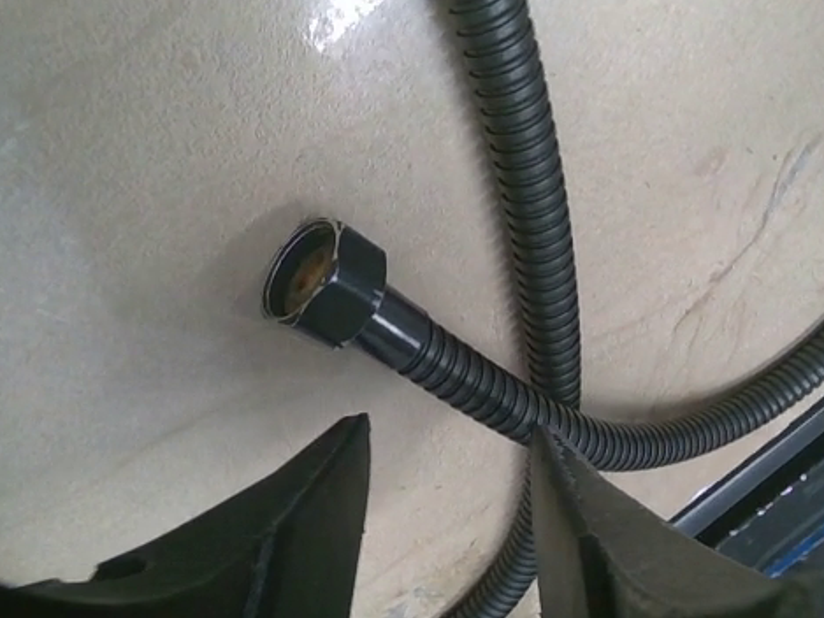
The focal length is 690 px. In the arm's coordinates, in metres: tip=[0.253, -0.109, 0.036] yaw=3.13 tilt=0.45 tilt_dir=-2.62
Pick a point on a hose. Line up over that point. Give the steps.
Hose: at (510, 120)
Going straight down, the gripper lands at: (432, 402)
Error right in the image ≈ 0.020 m
Error up in the image ≈ 0.061 m
Image right, in the arm's axes = (cos(yaw), sin(yaw)) = (cos(3.13), sin(3.13)) = (-1.000, 0.012)
Image up, in the arm's axes = (-sin(yaw), cos(yaw)) = (-0.012, -1.000)
Move = error right × image right + error up × image up = 0.020 × (-1.000, 0.012) + 0.061 × (-0.012, -1.000) = (-0.021, -0.061) m
New position = tip + move = (0.253, -0.109) + (-0.021, -0.061) = (0.232, -0.170) m
Distance to move = √((-0.021)² + (-0.061)²) = 0.065 m
Lined up already (within 0.02 m)? 0.065 ≥ 0.02, so no
